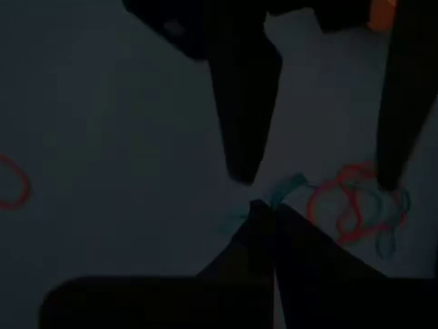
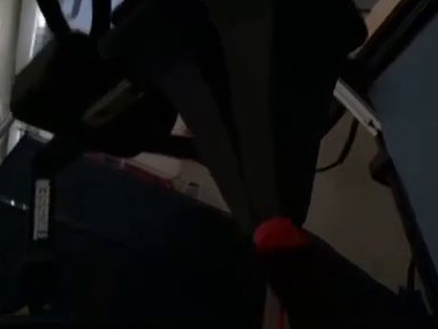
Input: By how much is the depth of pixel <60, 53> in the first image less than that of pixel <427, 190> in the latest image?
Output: 6 cm.
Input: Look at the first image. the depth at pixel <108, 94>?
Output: About 33 cm.
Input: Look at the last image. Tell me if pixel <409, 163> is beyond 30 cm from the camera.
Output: Yes.
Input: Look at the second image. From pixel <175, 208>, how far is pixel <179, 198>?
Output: About 8 cm.
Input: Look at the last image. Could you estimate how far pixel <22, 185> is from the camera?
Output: About 216 cm.
